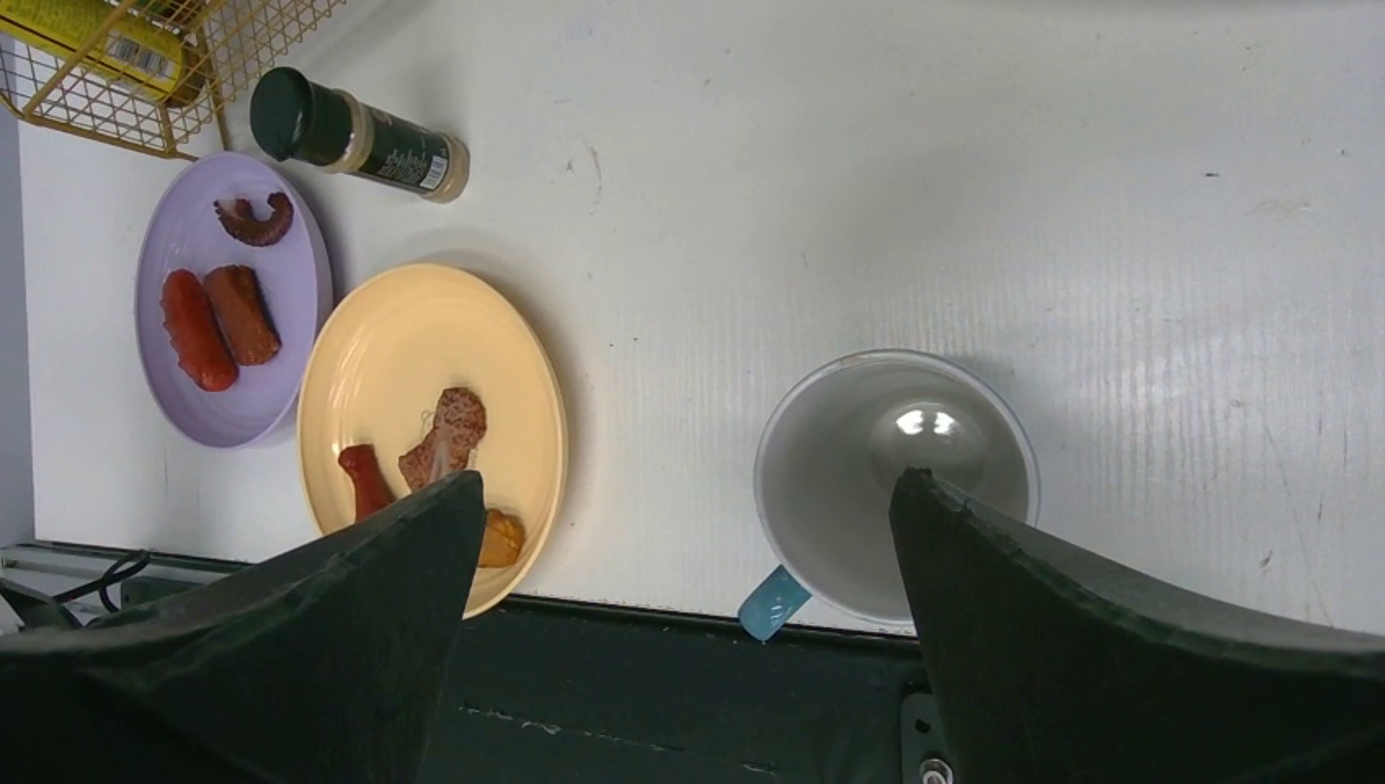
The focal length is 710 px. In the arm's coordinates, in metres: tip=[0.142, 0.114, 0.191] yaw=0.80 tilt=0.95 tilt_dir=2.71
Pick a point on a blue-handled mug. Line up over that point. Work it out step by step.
Blue-handled mug: pixel (887, 412)
Where the gripper would land: (842, 442)
Gap right in the image ≈ 0.011 m
Gap up in the image ≈ 0.010 m
Image right, in the arm's axes = (cos(yaw), sin(yaw)) = (cos(0.80), sin(0.80)) = (0.697, 0.717)
Image up, in the arm's axes = (-sin(yaw), cos(yaw)) = (-0.717, 0.697)
Move = gap right · image right + gap up · image up = 0.011 · (0.697, 0.717) + 0.010 · (-0.717, 0.697) = (0.000, 0.015) m
Goal = tip + move = (0.142, 0.114) + (0.000, 0.015) = (0.142, 0.129) m
Distance to move = √(0.000² + 0.015²) = 0.015 m
Lined up before moving (within 0.02 m)? 0.015 < 0.02, so yes
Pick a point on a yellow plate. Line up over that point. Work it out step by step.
Yellow plate: pixel (425, 334)
Where the gripper would land: (842, 442)
Gap right in the image ≈ -0.255 m
Gap up in the image ≈ 0.055 m
Image right, in the arm's axes = (cos(yaw), sin(yaw)) = (cos(0.80), sin(0.80)) = (0.697, 0.717)
Image up, in the arm's axes = (-sin(yaw), cos(yaw)) = (-0.717, 0.697)
Move = gap right · image right + gap up · image up = -0.255 · (0.697, 0.717) + 0.055 · (-0.717, 0.697) = (-0.217, -0.144) m
Goal = tip + move = (0.142, 0.114) + (-0.217, -0.144) = (-0.075, -0.030) m
Distance to move = √((-0.217)² + (-0.144)²) = 0.260 m
Lined up before moving (within 0.02 m)? 0.260 ≥ 0.02, so no
